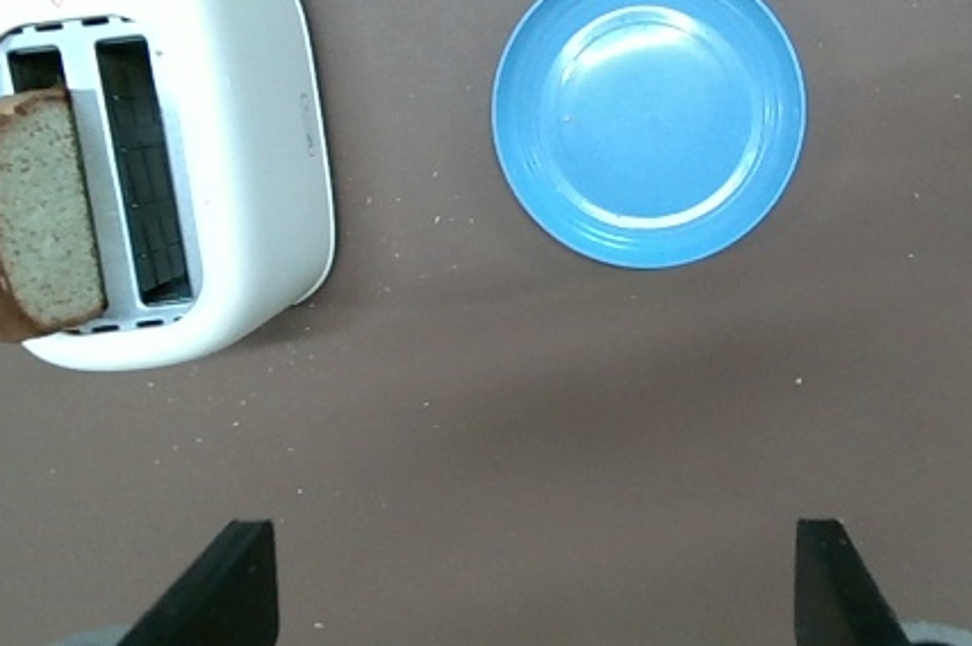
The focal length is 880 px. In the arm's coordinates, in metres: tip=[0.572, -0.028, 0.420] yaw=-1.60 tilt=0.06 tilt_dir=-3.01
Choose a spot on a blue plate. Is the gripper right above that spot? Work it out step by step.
Blue plate: at (649, 83)
Where the gripper would land: (573, 204)
Offset right in the picture ~ 0.051 m
Offset up in the picture ~ 0.078 m
Picture right, in the arm's axes = (cos(yaw), sin(yaw)) = (cos(-1.60), sin(-1.60)) = (-0.029, -1.000)
Picture up, in the arm's axes = (-sin(yaw), cos(yaw)) = (1.000, -0.029)
Move = offset right * picture right + offset up * picture up = 0.051 * (-0.029, -1.000) + 0.078 * (1.000, -0.029) = (0.077, -0.053) m
New position = tip + move = (0.572, -0.028) + (0.077, -0.053) = (0.649, -0.081) m
Length of the move = sqrt(0.077**2 + (-0.053)**2) = 0.093 m
Lined up (within 0.02 m)? 0.093 >= 0.02, so no
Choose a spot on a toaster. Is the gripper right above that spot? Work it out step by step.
Toaster: at (169, 30)
Where the gripper would land: (573, 204)
Offset right in the picture ~ -0.186 m
Offset up in the picture ~ 0.109 m
Picture right, in the arm's axes = (cos(yaw), sin(yaw)) = (cos(-1.60), sin(-1.60)) = (-0.029, -1.000)
Picture up, in the arm's axes = (-sin(yaw), cos(yaw)) = (1.000, -0.029)
Move = offset right * picture right + offset up * picture up = -0.186 * (-0.029, -1.000) + 0.109 * (1.000, -0.029) = (0.114, 0.183) m
New position = tip + move = (0.572, -0.028) + (0.114, 0.183) = (0.686, 0.155) m
Length of the move = sqrt(0.114**2 + 0.183**2) = 0.216 m
Lined up (within 0.02 m)? 0.216 >= 0.02, so no
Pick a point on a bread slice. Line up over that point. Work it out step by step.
Bread slice: at (7, 185)
Where the gripper would land: (573, 204)
Offset right in the picture ~ -0.232 m
Offset up in the picture ~ 0.043 m
Picture right, in the arm's axes = (cos(yaw), sin(yaw)) = (cos(-1.60), sin(-1.60)) = (-0.029, -1.000)
Picture up, in the arm's axes = (-sin(yaw), cos(yaw)) = (1.000, -0.029)
Move = offset right * picture right + offset up * picture up = -0.232 * (-0.029, -1.000) + 0.043 * (1.000, -0.029) = (0.050, 0.231) m
New position = tip + move = (0.572, -0.028) + (0.050, 0.231) = (0.622, 0.203) m
Length of the move = sqrt(0.050**2 + 0.231**2) = 0.236 m
Lined up before moving (within 0.02 m)? 0.236 >= 0.02, so no
